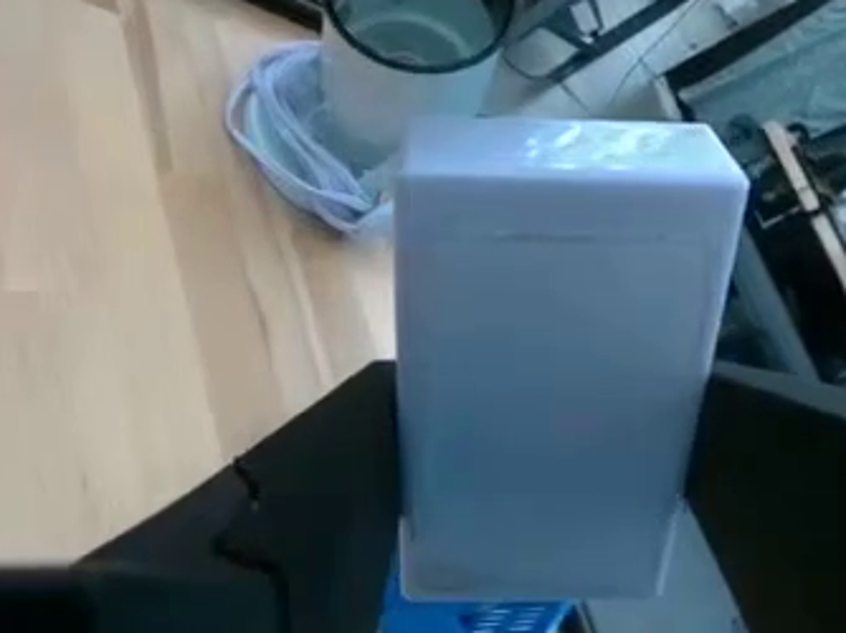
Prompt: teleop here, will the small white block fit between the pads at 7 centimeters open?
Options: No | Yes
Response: Yes

